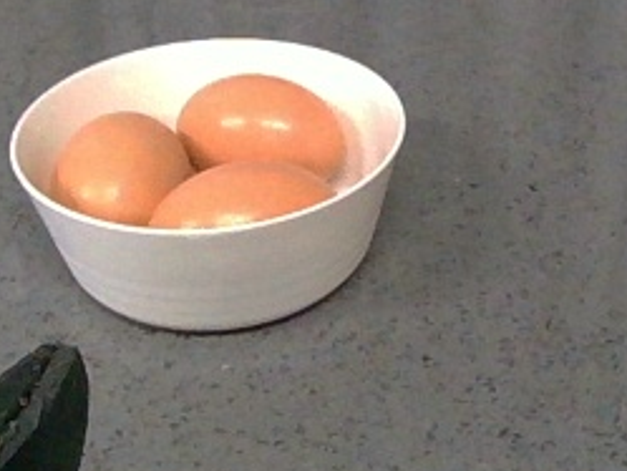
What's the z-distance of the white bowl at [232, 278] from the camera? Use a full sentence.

The estimated depth of the white bowl at [232, 278] from the camera is 27 centimetres.

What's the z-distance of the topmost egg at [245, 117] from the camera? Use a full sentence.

The estimated depth of the topmost egg at [245, 117] from the camera is 33 centimetres.

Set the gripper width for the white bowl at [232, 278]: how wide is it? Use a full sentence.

The white bowl at [232, 278] is roughly 11 centimetres across.

